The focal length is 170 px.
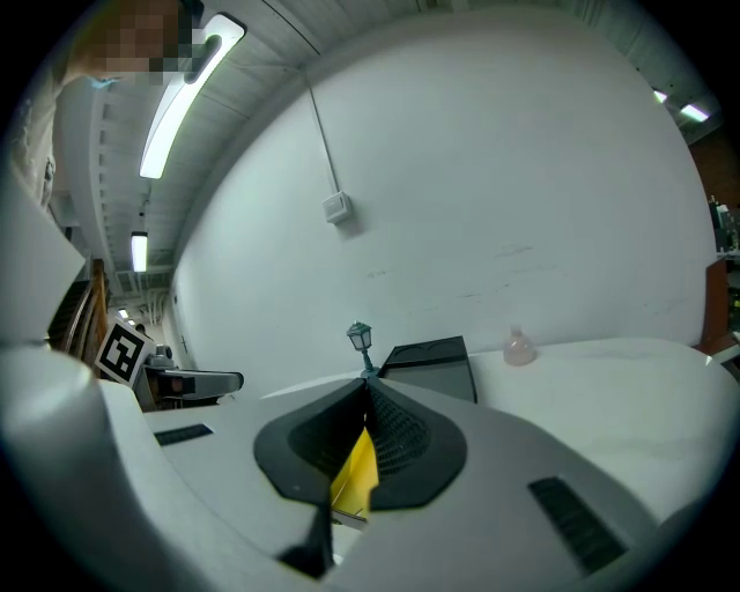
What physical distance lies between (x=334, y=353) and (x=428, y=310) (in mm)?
415

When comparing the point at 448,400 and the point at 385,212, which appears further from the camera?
the point at 385,212

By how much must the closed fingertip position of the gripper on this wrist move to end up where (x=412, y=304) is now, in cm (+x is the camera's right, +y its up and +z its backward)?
(13.2, 1.5, -43.6)

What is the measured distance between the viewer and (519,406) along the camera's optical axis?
226mm

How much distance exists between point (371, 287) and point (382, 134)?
0.563 m

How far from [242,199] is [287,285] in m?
0.704

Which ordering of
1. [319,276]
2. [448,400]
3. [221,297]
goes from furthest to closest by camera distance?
1. [221,297]
2. [319,276]
3. [448,400]

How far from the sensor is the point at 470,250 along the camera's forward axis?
1.502 feet

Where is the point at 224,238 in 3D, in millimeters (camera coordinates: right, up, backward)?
(-1046, 383, -987)

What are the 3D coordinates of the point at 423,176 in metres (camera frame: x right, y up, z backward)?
(0.160, 0.366, -0.477)

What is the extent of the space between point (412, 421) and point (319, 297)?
2.173 ft

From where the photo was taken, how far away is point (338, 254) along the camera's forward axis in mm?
627

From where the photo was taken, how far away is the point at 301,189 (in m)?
0.667

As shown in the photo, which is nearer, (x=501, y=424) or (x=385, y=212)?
(x=501, y=424)

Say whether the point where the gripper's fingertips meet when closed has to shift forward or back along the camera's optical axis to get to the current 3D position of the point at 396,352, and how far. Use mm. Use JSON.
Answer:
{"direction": "forward", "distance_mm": 389}

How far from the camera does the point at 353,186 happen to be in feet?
1.880

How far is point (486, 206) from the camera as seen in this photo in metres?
0.421

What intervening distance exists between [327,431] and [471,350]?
0.543m

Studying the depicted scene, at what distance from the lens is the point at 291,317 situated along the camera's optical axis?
76.3 centimetres

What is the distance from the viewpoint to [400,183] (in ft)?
1.668

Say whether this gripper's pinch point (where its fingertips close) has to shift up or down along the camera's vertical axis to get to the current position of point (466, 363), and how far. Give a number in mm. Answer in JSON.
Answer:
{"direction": "down", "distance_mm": 100}

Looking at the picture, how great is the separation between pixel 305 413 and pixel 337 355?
0.667 meters

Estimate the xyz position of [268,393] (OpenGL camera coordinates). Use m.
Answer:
(-0.696, -0.677, -0.971)

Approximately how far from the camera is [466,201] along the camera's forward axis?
17.37 inches

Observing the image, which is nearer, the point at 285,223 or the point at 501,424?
the point at 501,424

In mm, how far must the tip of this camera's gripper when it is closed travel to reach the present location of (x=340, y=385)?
17

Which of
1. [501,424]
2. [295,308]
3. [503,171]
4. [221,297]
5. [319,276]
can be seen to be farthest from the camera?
[221,297]
